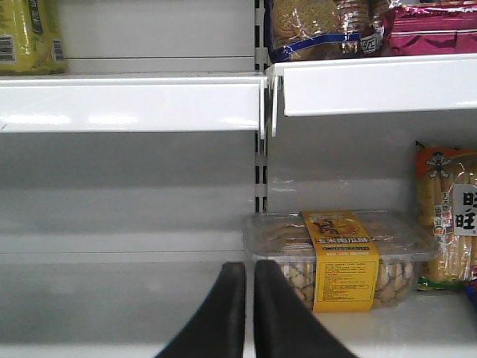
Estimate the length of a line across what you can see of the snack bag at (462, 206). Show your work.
True size: about 18.7 cm
Edges: (461, 286), (464, 149)
Apparent size = sqrt((464 - 461)^2 + (286 - 149)^2) = 137 px
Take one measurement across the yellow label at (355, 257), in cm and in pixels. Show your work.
True size: about 7.3 cm
Edges: (316, 263), (378, 255)
Apparent size = sqrt((378 - 316)^2 + (263 - 255)^2) = 63 px
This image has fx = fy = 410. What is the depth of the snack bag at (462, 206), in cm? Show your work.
Distance from the camera = focal length * true size / apparent size = 410 * 18.7 / 137 = 56.0 cm
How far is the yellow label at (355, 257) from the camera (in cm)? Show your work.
Distance from the camera = focal length * true size / apparent size = 410 * 7.3 / 63 = 47.5 cm
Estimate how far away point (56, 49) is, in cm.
54.3
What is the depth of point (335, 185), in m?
0.633
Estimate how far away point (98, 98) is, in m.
0.254
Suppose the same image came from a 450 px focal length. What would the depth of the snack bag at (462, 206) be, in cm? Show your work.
Distance from the camera = focal length * true size / apparent size = 450 * 18.7 / 137 = 61.4 cm
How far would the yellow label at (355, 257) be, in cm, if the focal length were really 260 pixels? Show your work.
Distance from the camera = focal length * true size / apparent size = 260 * 7.3 / 63 = 30.1 cm
